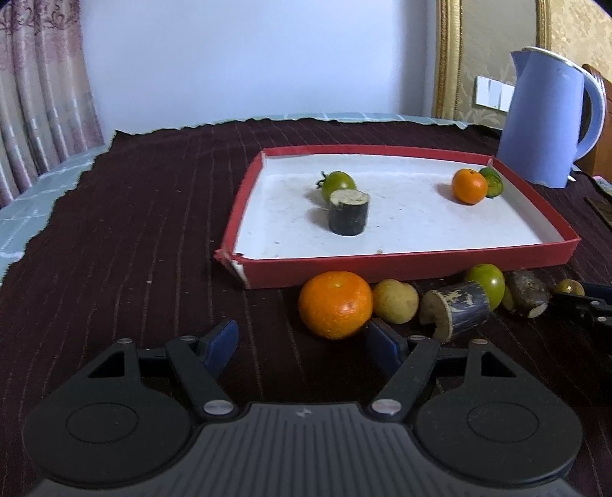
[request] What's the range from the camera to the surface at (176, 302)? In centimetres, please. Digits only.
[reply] 19.0
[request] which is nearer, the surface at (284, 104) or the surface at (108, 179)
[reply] surface at (108, 179)
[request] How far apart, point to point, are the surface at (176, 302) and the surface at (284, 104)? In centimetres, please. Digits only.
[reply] 81.0
